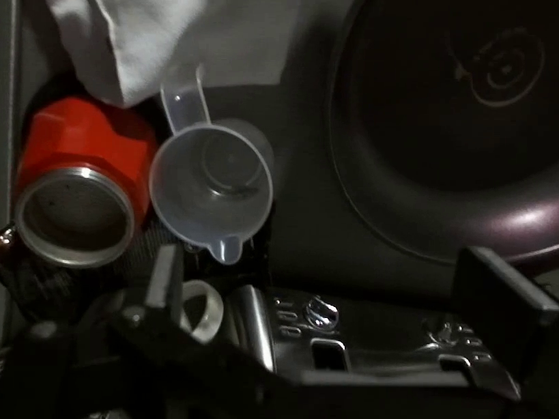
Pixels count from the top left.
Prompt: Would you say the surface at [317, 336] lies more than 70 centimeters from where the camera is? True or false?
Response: false

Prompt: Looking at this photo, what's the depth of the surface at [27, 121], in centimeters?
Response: 37 centimeters or so.

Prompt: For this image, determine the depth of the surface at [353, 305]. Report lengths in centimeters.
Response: Maybe 46 centimeters.

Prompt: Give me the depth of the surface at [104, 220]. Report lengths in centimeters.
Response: About 31 centimeters from the camera.

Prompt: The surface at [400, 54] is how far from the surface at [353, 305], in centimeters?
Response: Roughly 22 centimeters.

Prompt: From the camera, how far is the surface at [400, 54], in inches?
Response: The depth is 15 inches.

